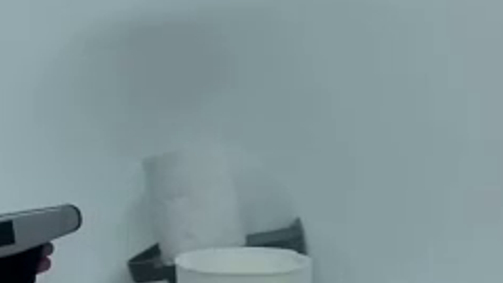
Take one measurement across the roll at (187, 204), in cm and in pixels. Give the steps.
Real size ≈ 8.5 cm
Edge pixels: (150, 211), (238, 195)
Apparent size = √((238 - 150)² + (211 - 195)²) = 89 px
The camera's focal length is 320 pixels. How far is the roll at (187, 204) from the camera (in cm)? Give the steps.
Distance from the camera = focal length · real size / apparent size = 320 · 8.5 / 89 = 30.6 cm
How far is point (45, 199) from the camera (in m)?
0.401
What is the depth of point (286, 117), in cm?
33.8
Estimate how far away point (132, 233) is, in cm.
38.1
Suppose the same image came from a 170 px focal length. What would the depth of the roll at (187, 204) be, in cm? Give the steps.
Distance from the camera = focal length · real size / apparent size = 170 · 8.5 / 89 = 16.2 cm
